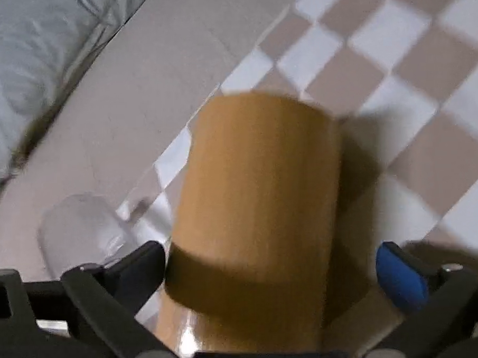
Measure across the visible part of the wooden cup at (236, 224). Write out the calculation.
Physical span ~ 5.6 cm
Endpoints: (174, 217), (333, 236)
Apparent span = sqrt((333 - 174)**2 + (236 - 217)**2) = 160 px
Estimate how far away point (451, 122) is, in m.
0.16
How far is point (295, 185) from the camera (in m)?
0.13
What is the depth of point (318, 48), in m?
0.23
